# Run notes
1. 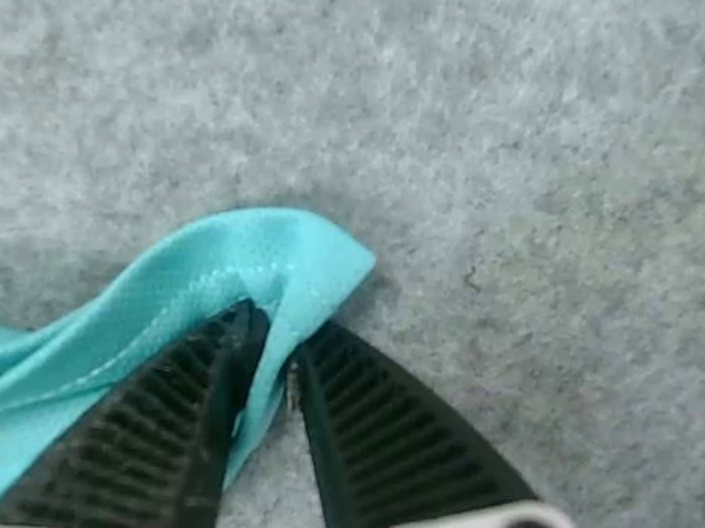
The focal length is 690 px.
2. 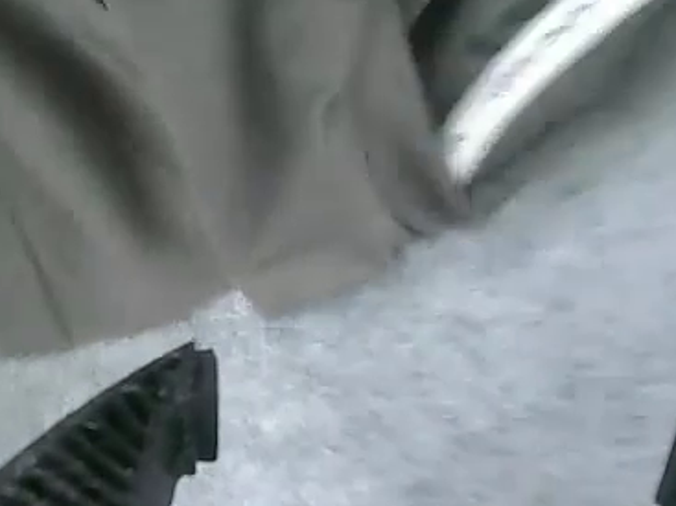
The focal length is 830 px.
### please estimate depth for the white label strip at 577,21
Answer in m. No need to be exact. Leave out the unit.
0.19

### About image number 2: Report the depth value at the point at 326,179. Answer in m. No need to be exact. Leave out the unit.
0.20

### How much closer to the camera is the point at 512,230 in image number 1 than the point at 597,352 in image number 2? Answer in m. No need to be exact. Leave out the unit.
0.11

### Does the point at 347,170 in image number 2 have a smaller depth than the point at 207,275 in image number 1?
No.

